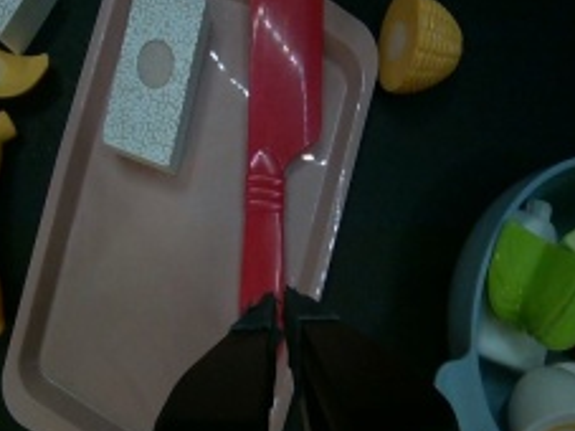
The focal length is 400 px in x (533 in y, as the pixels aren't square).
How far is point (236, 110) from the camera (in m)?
0.221
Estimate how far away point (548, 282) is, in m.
0.166
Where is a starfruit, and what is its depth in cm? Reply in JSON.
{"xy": [523, 270], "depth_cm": 17.3}
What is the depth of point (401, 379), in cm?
8.3
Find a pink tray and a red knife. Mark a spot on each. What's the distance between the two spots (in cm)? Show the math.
Pink tray: at (87, 320), depth ≈ 21.9 cm
Red knife: at (272, 92), depth ≈ 21.3 cm
Gap across the image ≈ 13.8 cm
Depth gap = 21.9 - 21.3 = 0.6 cm
Distance = √(gap across the image² + depth gap²) = √(13.8² + 0.6²) = 13.8 cm
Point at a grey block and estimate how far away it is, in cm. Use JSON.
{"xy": [168, 62], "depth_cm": 20.1}
